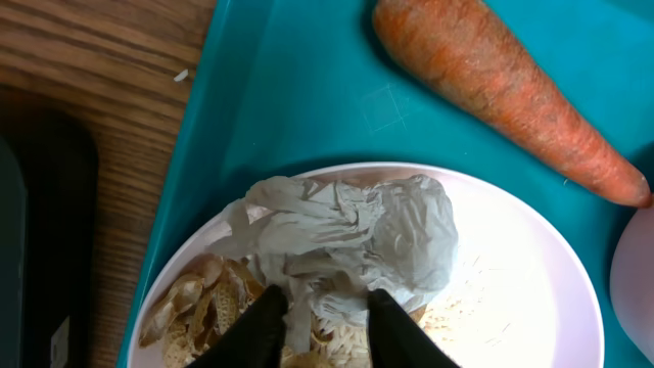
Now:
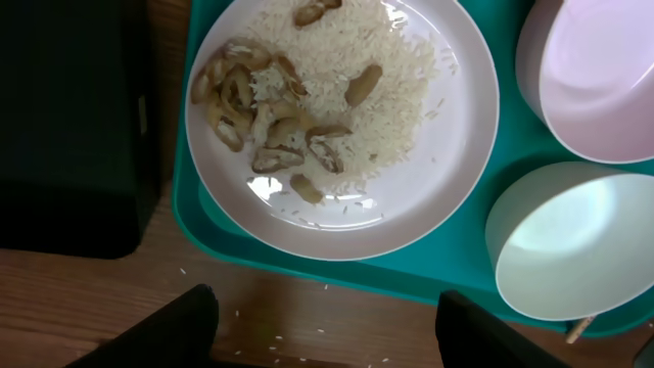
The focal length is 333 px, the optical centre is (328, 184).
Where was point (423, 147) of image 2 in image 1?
out of view
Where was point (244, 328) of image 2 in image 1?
out of view
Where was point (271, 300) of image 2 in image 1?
out of view
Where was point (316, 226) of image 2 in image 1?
out of view
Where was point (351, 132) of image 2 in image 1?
out of view
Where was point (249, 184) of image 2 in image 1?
out of view
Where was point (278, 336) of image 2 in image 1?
out of view
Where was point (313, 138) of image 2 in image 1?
out of view
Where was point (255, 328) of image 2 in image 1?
out of view
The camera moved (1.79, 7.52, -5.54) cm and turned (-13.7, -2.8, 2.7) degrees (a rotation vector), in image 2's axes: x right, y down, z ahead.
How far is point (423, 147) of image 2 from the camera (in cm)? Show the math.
In image 1: out of view, so can't triangulate
Depth by eye ~ 22.1 cm
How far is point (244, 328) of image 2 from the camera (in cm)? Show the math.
In image 1: out of view, so can't triangulate
Depth by eye ~ 30.8 cm
